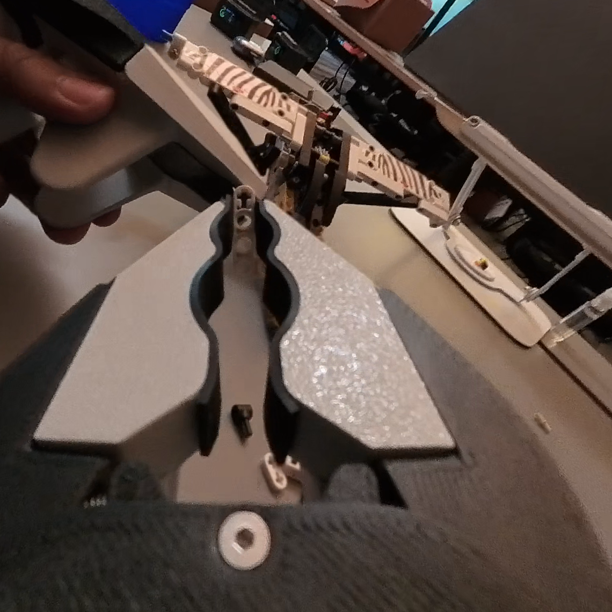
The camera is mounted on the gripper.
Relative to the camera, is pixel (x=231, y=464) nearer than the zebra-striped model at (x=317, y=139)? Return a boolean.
true
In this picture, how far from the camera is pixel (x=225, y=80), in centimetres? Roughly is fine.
about 26cm
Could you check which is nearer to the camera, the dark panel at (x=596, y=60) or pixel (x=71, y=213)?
pixel (x=71, y=213)
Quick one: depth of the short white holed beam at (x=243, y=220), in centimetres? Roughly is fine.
about 14cm
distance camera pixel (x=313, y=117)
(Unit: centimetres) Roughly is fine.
about 30cm
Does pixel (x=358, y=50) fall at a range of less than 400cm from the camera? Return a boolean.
true
